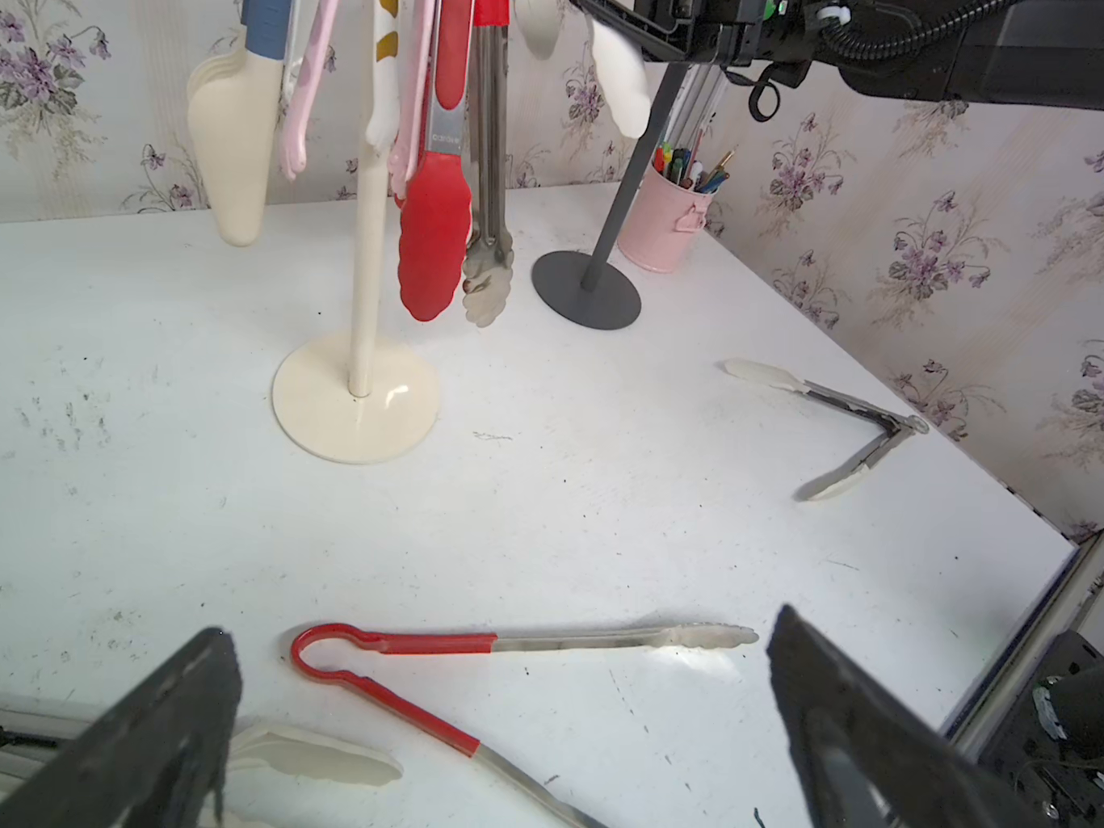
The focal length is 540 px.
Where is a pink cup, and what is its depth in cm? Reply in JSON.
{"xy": [664, 224], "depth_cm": 69.6}
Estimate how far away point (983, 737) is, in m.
0.398
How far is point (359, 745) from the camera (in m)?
0.305
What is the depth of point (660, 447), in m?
0.520
